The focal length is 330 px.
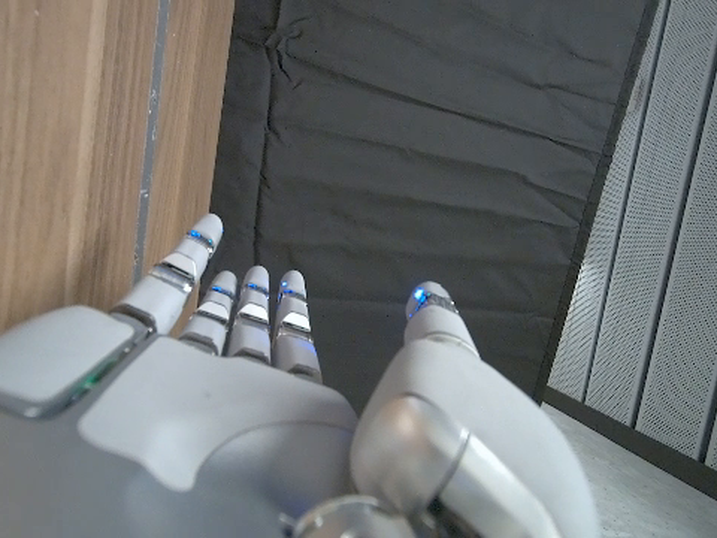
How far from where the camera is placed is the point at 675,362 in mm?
1321

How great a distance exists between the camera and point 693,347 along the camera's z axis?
128.5 cm

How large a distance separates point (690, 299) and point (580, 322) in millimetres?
377

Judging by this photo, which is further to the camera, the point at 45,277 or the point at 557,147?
the point at 557,147

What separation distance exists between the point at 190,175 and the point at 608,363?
173.4 cm

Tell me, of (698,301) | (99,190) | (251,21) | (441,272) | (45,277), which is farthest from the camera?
(698,301)

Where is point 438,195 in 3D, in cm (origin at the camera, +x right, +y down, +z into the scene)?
(16.0, -14.1, 72.3)

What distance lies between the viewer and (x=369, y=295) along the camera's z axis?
69.6 cm

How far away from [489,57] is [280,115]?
1.467 ft

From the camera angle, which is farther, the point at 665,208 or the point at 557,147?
the point at 665,208

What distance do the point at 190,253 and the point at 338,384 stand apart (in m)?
0.613

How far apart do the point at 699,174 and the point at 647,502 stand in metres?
1.040

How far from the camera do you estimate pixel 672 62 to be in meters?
1.473

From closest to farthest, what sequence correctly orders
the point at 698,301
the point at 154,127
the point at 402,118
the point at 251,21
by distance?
1. the point at 154,127
2. the point at 251,21
3. the point at 402,118
4. the point at 698,301

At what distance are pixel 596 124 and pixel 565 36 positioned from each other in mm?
188

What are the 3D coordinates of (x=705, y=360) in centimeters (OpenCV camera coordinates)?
(112.3, 28.2, 125.4)

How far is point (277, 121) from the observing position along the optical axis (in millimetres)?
579

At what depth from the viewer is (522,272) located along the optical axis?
82.5cm

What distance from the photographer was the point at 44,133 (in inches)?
4.54

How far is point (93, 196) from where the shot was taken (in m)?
0.155

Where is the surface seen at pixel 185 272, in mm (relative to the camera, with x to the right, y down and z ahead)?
(-63, 1, 112)

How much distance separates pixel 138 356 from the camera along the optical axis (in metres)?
0.062

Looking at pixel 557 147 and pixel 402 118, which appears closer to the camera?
pixel 402 118
